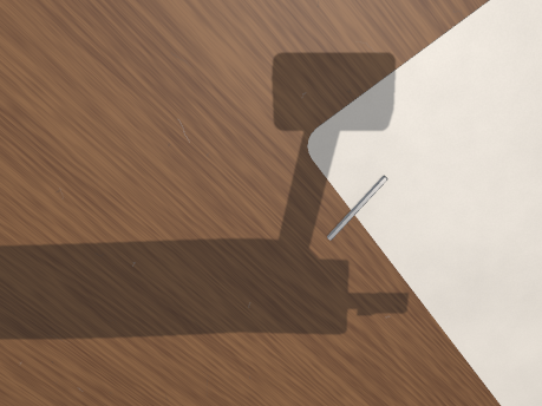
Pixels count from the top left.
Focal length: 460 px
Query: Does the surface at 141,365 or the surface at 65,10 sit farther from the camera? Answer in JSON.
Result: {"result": "surface at 141,365"}
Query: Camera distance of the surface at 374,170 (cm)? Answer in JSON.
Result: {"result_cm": 23.0}
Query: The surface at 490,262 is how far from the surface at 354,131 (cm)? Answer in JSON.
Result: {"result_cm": 10.4}
